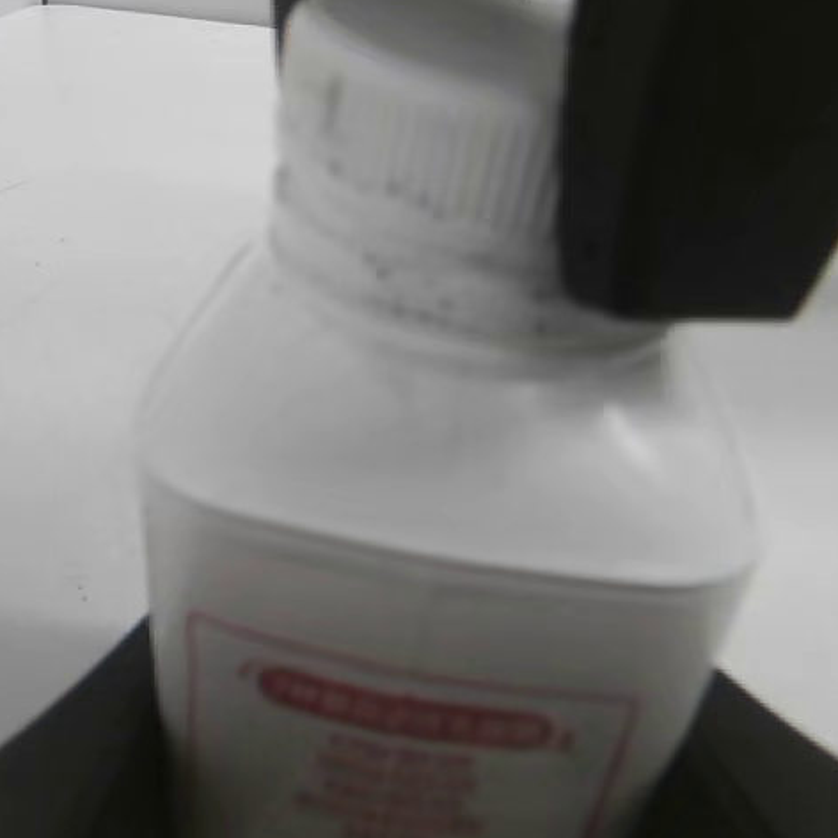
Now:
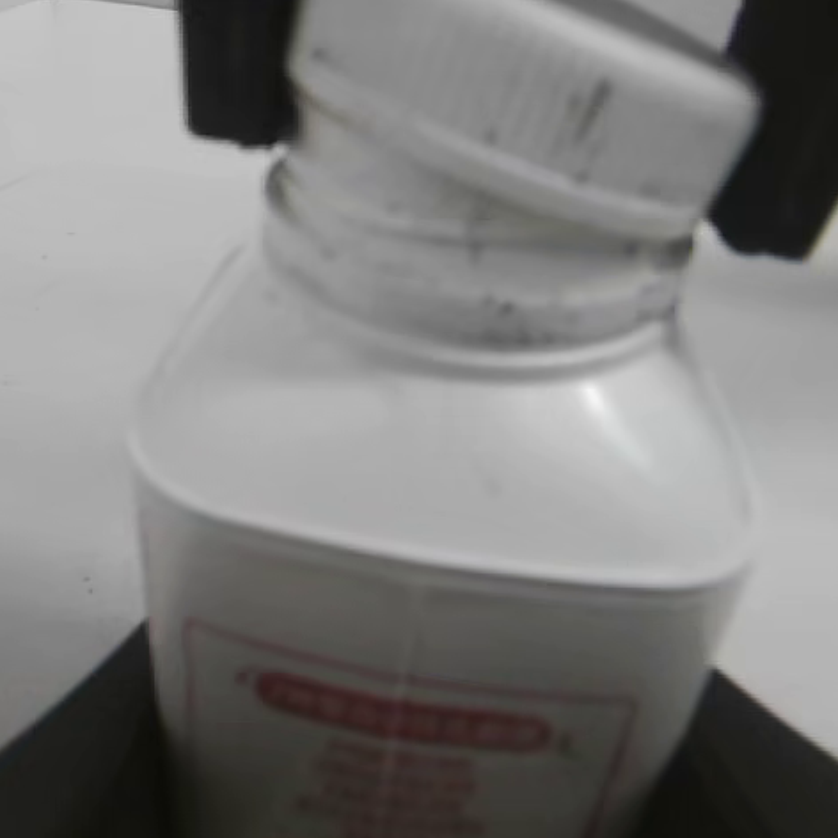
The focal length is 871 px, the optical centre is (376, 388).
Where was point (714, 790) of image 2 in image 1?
on the gripper
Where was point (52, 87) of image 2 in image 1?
[46, 94]
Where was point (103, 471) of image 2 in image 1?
[97, 477]
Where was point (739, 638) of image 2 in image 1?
[739, 639]
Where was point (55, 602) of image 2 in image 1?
[48, 610]
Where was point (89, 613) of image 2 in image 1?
[82, 620]
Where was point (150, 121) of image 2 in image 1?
[144, 126]
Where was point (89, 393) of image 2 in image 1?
[83, 398]
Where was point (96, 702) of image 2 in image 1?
on the gripper
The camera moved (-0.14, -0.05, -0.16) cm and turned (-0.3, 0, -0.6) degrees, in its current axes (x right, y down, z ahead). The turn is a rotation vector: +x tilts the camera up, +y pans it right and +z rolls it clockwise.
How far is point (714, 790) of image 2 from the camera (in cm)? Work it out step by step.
Match in image 1: it moves with the camera, so can't triangulate
Estimated depth ≈ 7.3 cm
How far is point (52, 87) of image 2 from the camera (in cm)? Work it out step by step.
Match in image 1: (46, 94)
Lens distortion: small
Corrected for the turn = (46, 94) rotated by (0.3, 0, 0.6) degrees = (49, 85)
Parallax in x = 49 - 52 = -3 px, too small to triangulate
Estimated depth ≈ 48.3 cm
